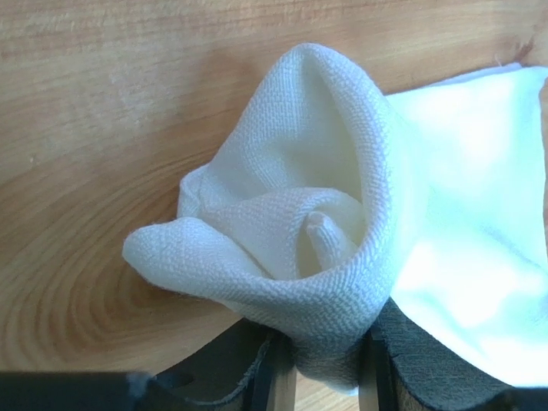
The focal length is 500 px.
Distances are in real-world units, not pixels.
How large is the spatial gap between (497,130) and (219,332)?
0.135m

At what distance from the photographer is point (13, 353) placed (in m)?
0.120

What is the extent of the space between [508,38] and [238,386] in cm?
18.2

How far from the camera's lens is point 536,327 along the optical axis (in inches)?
8.09

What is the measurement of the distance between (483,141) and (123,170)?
137 mm

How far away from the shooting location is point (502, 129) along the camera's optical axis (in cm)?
19.6

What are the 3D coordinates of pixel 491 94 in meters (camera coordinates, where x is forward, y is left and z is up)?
(0.188, -0.085, 0.044)

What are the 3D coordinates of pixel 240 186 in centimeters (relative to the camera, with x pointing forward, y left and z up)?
(13.0, 0.8, 0.5)

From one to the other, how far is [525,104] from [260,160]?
0.445ft

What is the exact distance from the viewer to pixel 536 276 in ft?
0.710

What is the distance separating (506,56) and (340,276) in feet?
0.474

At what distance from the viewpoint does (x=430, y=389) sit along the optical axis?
65 mm

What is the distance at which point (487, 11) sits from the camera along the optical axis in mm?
182

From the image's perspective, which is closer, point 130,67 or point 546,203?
point 130,67

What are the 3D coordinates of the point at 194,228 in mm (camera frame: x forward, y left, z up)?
(114, 17, -5)

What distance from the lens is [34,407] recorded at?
34mm

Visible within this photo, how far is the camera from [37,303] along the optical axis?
4.75 inches

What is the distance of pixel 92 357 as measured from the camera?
5.09 inches

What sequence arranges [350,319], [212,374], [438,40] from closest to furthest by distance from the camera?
[212,374], [350,319], [438,40]

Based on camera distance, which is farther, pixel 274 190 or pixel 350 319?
pixel 274 190

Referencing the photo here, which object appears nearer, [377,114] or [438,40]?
[377,114]

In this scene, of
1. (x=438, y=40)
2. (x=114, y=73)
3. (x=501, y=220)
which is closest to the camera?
(x=114, y=73)

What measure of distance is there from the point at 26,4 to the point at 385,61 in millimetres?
101
